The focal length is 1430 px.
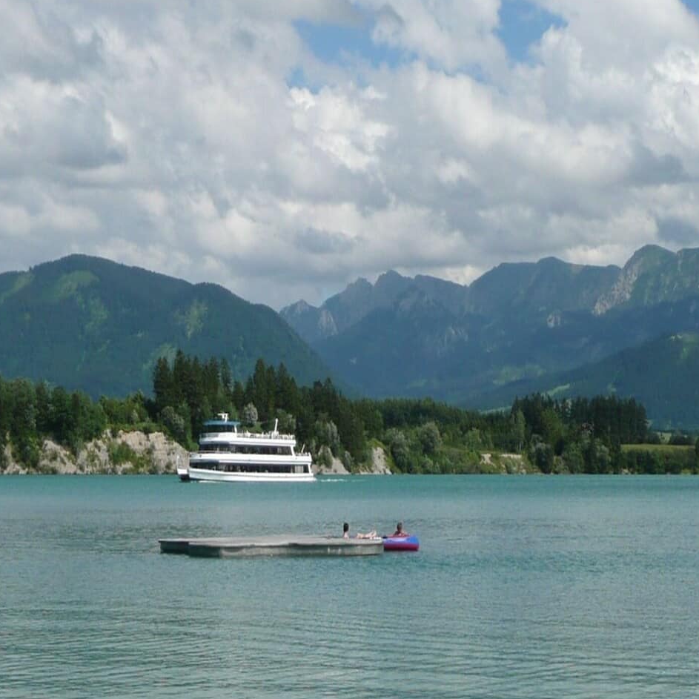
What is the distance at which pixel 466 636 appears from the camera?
174ft

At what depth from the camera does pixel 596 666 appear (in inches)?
1784

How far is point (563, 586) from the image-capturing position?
73383 mm

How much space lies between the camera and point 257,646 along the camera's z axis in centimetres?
5003

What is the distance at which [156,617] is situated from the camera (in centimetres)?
5956

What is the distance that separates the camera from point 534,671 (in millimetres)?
43714

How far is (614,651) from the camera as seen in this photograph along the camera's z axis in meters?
48.8

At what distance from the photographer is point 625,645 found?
1994 inches

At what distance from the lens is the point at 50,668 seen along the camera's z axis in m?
43.5
